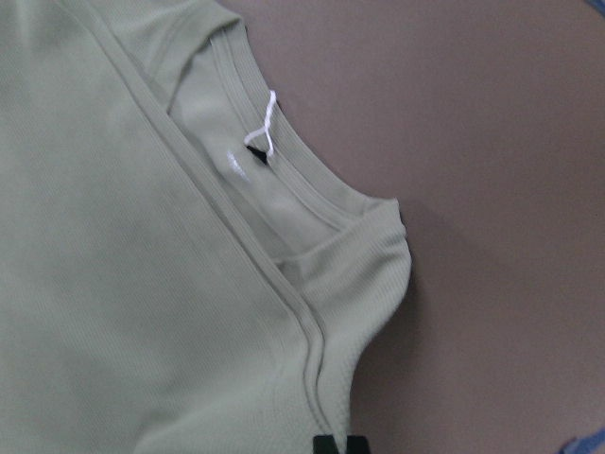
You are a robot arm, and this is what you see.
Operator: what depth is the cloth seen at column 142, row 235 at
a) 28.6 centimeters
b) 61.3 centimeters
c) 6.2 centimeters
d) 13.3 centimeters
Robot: a) 28.6 centimeters
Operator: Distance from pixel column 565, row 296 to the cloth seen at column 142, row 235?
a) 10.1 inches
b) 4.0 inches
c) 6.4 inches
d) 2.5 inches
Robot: a) 10.1 inches
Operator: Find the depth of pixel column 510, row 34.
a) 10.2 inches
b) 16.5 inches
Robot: a) 10.2 inches
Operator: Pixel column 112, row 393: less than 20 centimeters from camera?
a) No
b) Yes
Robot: a) No
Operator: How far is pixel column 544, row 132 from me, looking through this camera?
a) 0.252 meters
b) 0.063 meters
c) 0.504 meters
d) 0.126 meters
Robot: a) 0.252 meters
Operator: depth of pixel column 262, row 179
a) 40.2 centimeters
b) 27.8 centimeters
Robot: b) 27.8 centimeters
